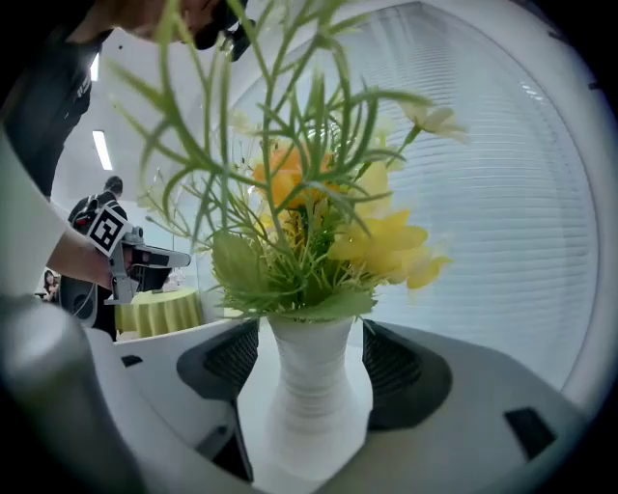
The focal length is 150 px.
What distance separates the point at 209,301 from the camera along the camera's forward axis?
899 millimetres

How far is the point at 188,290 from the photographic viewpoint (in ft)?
3.43

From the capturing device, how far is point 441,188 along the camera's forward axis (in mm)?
206

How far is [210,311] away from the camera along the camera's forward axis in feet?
2.92

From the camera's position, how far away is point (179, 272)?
1124mm

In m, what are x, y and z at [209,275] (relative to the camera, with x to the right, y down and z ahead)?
(-0.678, 0.203, 0.858)

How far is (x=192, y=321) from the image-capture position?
917 mm

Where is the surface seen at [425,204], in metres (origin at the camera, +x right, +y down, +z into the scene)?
(0.218, -0.078, 0.228)

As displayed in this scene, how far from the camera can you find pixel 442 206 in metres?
0.21

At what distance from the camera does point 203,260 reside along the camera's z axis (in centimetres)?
93.9

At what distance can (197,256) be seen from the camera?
1.04 m
